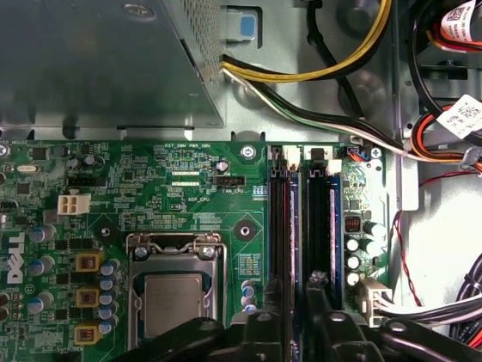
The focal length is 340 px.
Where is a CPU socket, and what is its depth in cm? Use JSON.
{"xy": [176, 270], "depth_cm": 18.0}
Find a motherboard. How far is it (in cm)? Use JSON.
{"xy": [131, 240], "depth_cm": 18.1}
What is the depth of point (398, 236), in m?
0.199
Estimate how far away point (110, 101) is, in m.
0.135
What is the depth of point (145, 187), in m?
0.187
